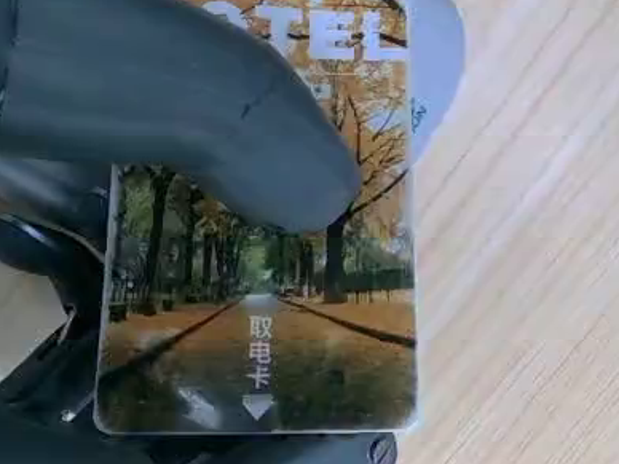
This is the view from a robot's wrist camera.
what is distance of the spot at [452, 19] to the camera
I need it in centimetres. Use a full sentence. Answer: The estimated depth of the spot at [452, 19] from the camera is 18.1 cm.
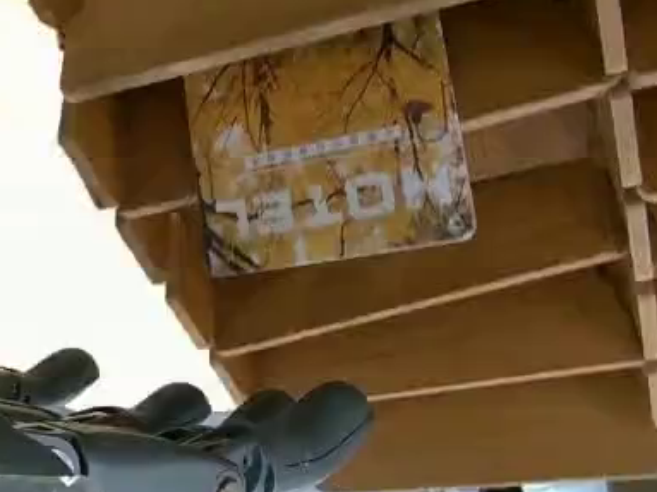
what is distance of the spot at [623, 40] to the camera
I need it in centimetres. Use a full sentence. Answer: The estimated depth of the spot at [623, 40] from the camera is 14.0 cm.
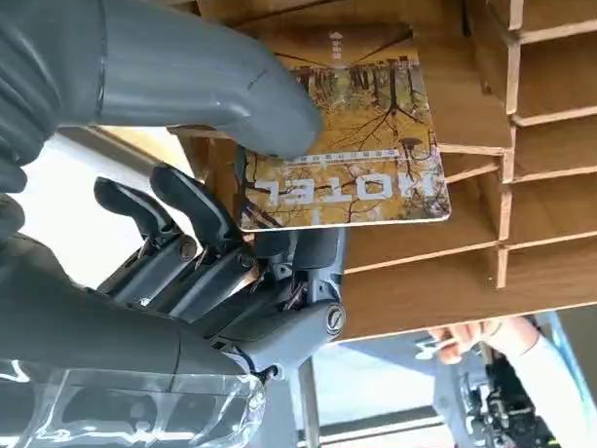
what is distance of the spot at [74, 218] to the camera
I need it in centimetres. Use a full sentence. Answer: The estimated depth of the spot at [74, 218] from the camera is 29.6 cm.
